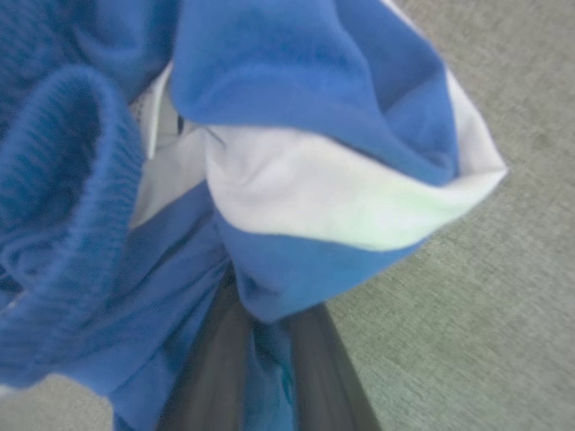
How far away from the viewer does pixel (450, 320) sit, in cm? Somewhere near 9.8 centimetres.
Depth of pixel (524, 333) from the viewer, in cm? 9.6 centimetres, roughly.
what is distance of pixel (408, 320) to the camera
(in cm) About 9.9 centimetres from the camera.
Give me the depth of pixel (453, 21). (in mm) Close to 92 millimetres.
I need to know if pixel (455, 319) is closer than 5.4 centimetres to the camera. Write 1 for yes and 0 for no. 0
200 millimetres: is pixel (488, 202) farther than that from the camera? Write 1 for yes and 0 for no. 0
